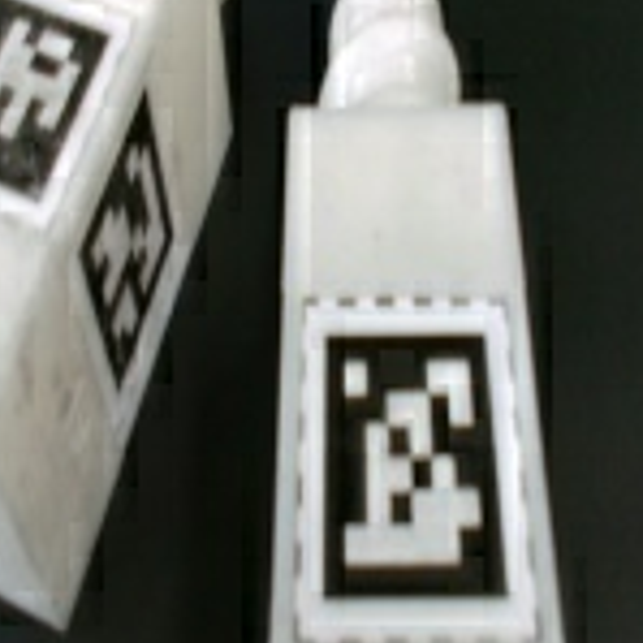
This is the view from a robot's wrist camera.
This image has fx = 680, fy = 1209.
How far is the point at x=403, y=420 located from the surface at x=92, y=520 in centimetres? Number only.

5.3

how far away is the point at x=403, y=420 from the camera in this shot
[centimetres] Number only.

7.6

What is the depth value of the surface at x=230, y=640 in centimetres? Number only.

10.0

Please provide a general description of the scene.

Two pale, block-like pieces bearing black-and-white square-patterned markers are seen against a dark background. One stands at the left and is turned so that two of its marked faces are visible, while the other is to its right and has a rounded, glossy white part at its top.

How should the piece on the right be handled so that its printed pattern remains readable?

It should be gripped by its plain sides, keeping the printed pattern uncovered and unscratched.

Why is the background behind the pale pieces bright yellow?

The background is not bright yellow; it is very dark, nearly black.

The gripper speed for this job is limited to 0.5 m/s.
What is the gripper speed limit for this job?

0.5 m/s

